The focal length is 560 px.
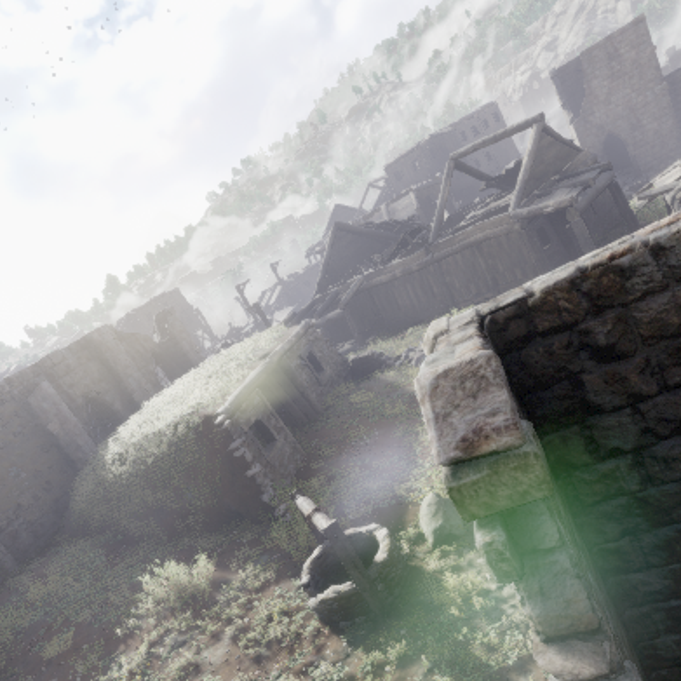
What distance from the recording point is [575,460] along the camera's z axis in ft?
16.1

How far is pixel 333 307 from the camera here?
34.1 m

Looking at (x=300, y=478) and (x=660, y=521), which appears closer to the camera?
(x=660, y=521)

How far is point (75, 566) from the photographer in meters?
13.5

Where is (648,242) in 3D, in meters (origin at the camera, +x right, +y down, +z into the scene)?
(2.24, -0.67, 4.37)

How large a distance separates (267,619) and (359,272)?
25240 mm

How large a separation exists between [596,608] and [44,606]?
13.3m

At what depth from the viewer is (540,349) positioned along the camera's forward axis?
4.70 m

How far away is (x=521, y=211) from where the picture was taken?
80.8ft

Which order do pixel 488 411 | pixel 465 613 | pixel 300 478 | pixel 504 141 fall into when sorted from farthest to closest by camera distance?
pixel 504 141 → pixel 300 478 → pixel 465 613 → pixel 488 411

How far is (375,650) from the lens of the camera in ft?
27.7

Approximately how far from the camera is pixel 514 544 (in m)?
3.45

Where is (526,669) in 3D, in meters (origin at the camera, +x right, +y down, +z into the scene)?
(2.61, 4.62, 7.35)

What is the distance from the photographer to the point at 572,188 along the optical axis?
82.5 ft

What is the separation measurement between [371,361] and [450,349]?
17.2m

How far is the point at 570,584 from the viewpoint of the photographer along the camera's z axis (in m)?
3.42

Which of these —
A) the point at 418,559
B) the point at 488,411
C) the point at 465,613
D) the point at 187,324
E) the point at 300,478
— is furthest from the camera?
the point at 187,324

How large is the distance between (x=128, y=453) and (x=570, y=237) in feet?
69.8

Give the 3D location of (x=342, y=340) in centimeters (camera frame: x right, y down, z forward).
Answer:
(2, 24, 3485)

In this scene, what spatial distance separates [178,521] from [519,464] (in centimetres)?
1233

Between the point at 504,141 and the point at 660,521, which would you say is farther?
the point at 504,141

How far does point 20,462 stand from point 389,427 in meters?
11.8

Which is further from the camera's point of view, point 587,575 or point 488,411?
point 587,575
